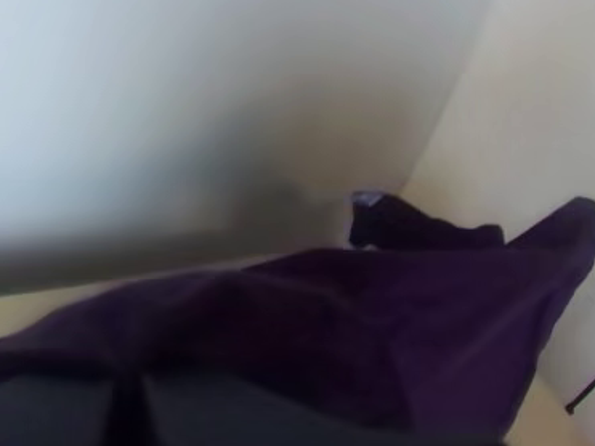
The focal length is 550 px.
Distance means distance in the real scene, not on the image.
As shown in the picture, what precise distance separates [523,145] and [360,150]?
0.451 m

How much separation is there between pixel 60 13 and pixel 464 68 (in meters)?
0.935

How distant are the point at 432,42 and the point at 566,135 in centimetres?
44.5

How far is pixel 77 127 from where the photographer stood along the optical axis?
0.716 metres

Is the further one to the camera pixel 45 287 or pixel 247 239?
pixel 247 239

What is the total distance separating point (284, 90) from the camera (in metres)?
0.923

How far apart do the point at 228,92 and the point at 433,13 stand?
0.482m

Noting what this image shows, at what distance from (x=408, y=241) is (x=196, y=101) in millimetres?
386

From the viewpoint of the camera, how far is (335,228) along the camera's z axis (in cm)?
130.9

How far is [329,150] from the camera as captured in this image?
110.2 cm

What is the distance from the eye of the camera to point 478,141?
131.7 centimetres

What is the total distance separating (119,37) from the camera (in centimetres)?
67.0

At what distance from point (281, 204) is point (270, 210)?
0.027 metres

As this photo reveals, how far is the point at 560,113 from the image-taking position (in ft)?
4.027

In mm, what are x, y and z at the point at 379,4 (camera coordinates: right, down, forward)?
(163, -378, 926)

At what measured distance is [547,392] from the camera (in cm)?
86.8

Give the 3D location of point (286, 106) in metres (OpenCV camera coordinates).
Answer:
(-0.015, -0.199, 0.948)

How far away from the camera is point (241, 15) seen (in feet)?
2.517

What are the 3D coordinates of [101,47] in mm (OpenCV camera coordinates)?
(-247, -232, 664)

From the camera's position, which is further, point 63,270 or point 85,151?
point 63,270

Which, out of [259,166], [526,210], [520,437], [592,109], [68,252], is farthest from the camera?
[526,210]

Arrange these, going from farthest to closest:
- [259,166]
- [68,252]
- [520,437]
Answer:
[259,166], [68,252], [520,437]

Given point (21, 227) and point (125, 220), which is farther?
point (125, 220)
